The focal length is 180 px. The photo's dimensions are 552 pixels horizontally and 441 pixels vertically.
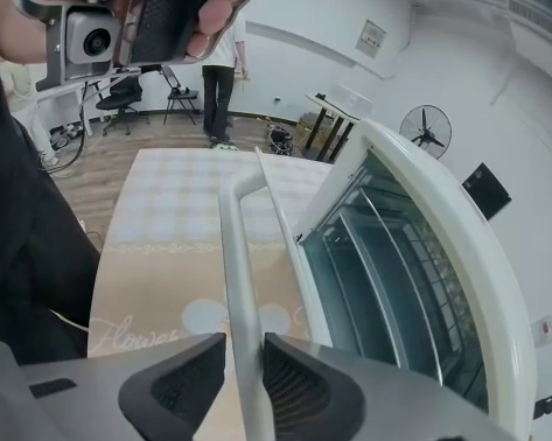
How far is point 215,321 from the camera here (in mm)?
236

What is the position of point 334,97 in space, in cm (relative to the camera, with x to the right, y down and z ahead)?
(69.7, -142.9, 187.3)

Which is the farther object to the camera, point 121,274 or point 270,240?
point 270,240

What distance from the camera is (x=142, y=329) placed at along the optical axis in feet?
0.610

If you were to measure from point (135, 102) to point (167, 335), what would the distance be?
9.284 ft

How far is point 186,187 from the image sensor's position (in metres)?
0.400

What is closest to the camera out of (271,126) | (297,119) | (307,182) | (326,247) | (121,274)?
(121,274)

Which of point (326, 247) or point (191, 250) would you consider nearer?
point (191, 250)

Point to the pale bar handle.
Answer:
(239, 245)

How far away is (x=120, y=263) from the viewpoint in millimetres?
235

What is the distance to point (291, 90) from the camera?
2.653m

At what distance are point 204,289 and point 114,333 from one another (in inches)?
6.50

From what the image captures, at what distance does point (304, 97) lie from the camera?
9.167 ft

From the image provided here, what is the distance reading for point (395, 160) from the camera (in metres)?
0.163

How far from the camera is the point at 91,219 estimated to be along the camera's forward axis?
93.1 cm

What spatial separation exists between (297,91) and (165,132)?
214.4cm

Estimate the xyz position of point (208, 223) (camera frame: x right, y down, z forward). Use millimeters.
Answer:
(-142, 4, 353)

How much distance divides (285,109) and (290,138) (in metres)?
0.887
